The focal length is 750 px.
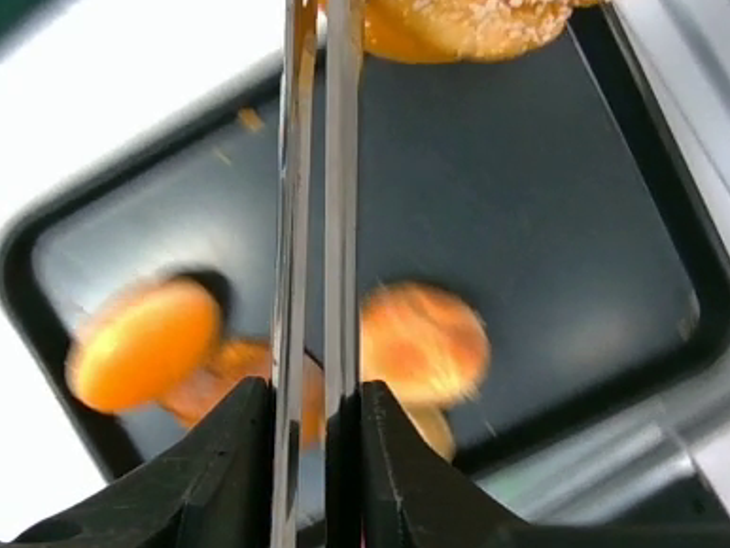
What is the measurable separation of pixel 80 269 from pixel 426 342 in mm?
193

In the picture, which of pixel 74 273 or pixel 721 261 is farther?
pixel 74 273

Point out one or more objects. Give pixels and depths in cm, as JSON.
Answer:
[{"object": "shallow black rectangular tray", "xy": [534, 231], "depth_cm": 39.4}]

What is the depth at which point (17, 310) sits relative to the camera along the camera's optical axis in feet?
1.274

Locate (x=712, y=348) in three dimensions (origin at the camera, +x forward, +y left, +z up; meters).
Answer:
(0.388, -0.180, -0.039)

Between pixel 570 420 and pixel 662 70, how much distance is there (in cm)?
18.9

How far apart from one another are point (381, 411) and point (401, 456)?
0.021 meters

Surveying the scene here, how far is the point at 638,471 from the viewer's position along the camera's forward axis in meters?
0.417

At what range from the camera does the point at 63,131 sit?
1.284 ft

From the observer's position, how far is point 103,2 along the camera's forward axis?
382 millimetres

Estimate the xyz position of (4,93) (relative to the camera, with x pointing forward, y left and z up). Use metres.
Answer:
(0.389, 0.191, 0.096)

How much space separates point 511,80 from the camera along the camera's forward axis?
0.384 m

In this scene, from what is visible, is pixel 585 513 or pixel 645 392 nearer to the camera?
pixel 645 392

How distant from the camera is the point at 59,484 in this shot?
419 millimetres

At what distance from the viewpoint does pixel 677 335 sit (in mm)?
401

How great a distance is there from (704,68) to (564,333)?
15.5 centimetres

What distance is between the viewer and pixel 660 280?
1.304ft
